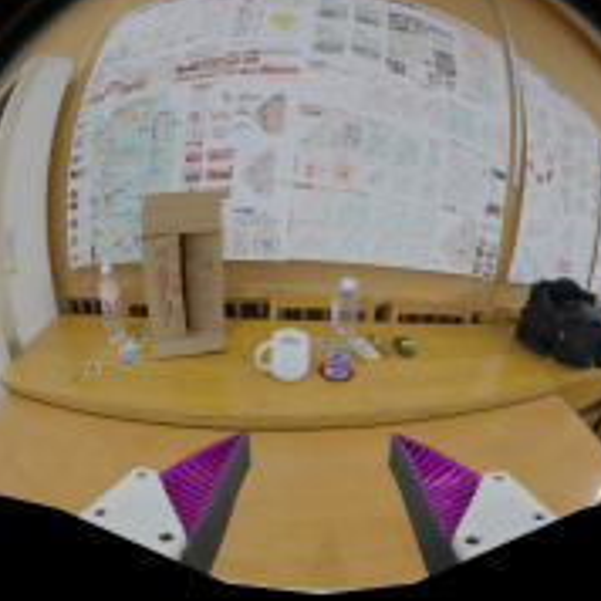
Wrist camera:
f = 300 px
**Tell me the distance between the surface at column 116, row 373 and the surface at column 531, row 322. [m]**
Close to 1.351 m.

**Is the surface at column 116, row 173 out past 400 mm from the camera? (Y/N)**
Y.

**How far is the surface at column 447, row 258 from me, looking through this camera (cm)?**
Approximately 98.1 cm.

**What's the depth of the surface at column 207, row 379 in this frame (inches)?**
The camera is 25.4 in from the surface at column 207, row 379.

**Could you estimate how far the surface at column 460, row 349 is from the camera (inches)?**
33.8 in from the camera.

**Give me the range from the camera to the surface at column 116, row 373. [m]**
That's 0.622 m.

